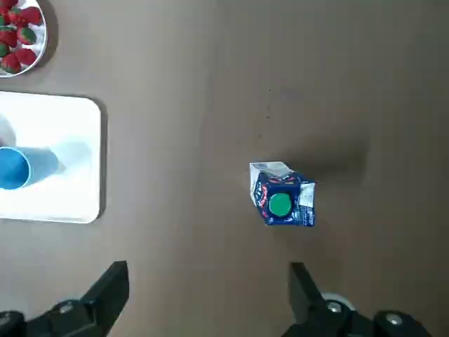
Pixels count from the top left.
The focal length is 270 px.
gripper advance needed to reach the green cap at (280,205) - 24.8 centimetres
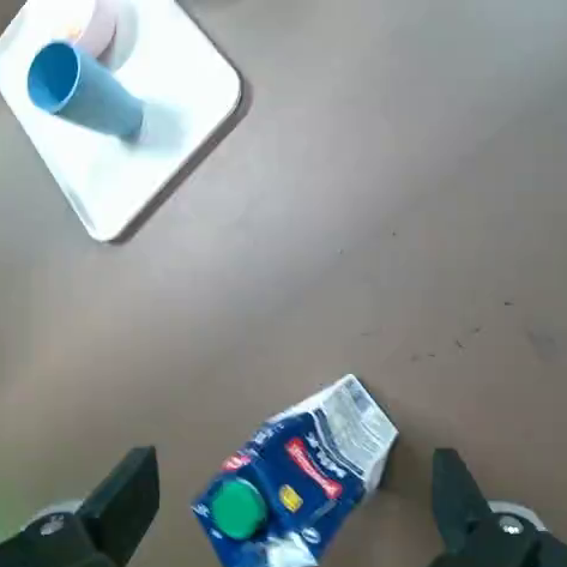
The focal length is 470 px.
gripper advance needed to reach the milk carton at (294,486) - 11.5 centimetres
